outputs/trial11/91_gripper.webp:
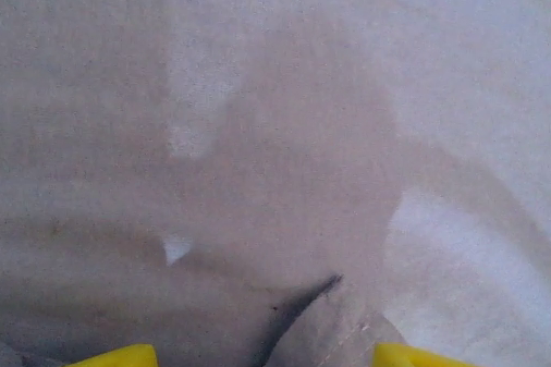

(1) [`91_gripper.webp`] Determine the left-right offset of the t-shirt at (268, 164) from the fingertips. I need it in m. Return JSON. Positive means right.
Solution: {"right_m": 0.001}
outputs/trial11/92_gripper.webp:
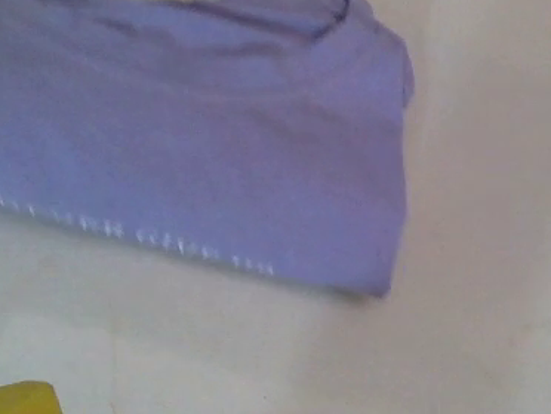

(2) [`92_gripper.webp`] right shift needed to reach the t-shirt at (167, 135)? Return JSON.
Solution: {"estimate": false}
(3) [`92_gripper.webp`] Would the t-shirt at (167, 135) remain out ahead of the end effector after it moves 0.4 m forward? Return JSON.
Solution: {"estimate": false}
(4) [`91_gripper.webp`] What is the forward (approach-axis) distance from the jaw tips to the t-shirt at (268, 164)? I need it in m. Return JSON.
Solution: {"estimate_m": 0.045}
